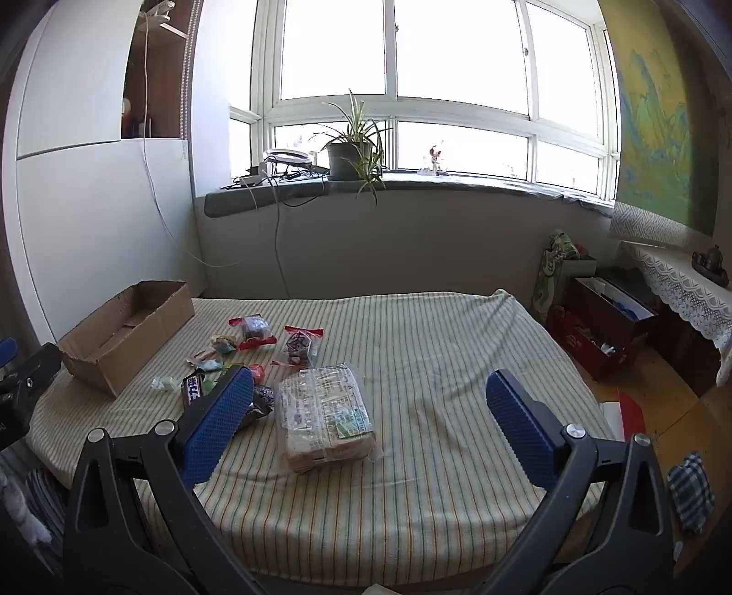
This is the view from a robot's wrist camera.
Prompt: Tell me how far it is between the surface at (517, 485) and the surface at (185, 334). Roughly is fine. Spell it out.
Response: Twenty inches

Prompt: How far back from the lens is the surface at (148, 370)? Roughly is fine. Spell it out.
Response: Twelve inches

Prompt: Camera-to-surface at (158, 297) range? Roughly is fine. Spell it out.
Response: Eighteen inches

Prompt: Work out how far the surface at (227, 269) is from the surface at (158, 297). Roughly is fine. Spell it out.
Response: Sixteen inches

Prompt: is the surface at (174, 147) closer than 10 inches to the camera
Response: Nope

